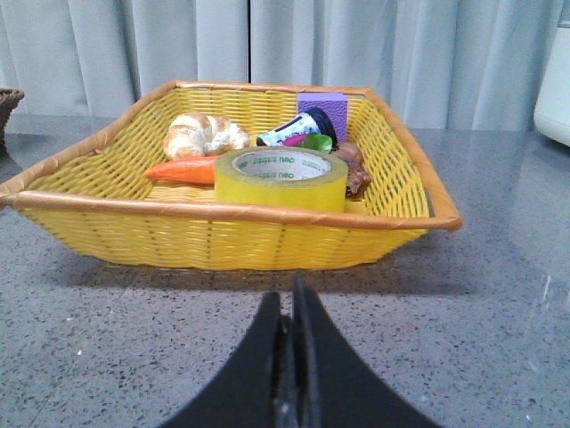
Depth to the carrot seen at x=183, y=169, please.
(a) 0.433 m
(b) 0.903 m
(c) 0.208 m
a
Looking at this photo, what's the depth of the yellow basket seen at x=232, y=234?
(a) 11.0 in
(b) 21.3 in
a
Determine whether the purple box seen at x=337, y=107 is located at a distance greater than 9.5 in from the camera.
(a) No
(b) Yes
b
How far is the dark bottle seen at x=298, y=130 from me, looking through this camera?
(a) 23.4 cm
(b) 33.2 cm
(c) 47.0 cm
c
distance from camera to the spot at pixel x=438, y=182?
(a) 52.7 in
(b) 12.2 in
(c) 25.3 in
b
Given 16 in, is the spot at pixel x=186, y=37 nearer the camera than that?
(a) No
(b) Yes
a
